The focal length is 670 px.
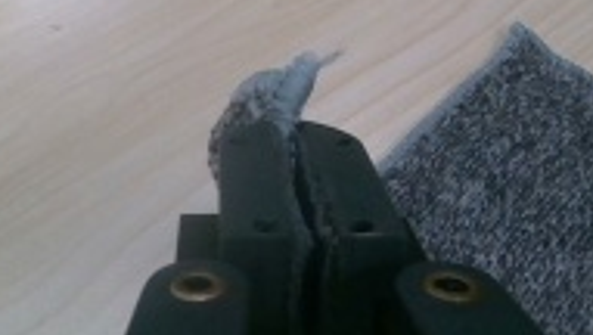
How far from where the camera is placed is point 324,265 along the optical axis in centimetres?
8.3

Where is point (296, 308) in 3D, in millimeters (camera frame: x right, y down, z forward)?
(0, 18, 87)

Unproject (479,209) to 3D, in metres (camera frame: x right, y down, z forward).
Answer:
(0.068, 0.015, 0.264)

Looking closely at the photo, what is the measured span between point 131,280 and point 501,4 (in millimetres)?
216

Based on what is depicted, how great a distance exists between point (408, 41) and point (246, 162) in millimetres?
223

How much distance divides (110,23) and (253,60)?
65 millimetres

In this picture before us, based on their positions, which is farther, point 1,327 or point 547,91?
point 547,91

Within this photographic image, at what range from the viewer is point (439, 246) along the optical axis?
0.253m

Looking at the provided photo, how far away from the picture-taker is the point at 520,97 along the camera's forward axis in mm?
294

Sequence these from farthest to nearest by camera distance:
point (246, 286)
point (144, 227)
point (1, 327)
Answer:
1. point (144, 227)
2. point (1, 327)
3. point (246, 286)

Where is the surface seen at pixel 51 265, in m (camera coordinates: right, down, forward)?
(-0.086, 0.034, 0.228)

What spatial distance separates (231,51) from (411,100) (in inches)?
3.11

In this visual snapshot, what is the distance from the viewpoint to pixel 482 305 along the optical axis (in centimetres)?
7.4

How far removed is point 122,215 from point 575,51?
0.710 feet

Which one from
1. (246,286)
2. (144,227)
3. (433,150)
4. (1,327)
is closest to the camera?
(246,286)

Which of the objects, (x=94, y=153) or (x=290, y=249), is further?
(x=94, y=153)

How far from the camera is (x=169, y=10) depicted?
293 mm

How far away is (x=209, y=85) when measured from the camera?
27.7cm

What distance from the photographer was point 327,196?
9.0 cm

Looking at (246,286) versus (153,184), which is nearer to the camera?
(246,286)

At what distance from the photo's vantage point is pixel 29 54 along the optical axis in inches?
10.62

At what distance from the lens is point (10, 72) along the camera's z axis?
0.865 ft

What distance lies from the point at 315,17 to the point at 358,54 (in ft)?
0.089
